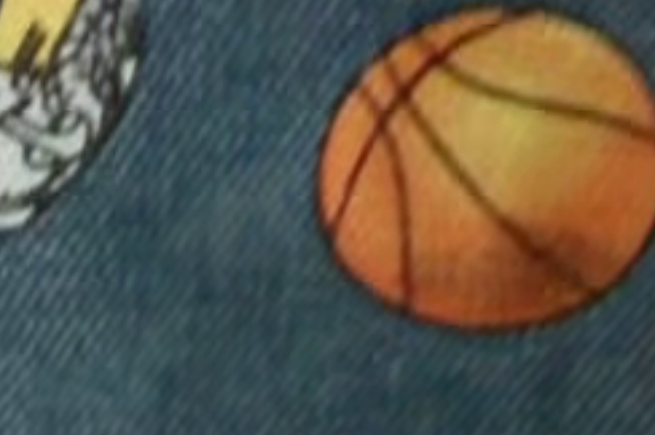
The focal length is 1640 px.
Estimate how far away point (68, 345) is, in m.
0.143
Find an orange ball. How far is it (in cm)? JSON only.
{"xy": [497, 170], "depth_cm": 13.6}
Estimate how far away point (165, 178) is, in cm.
13.6
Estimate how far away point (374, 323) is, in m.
0.143
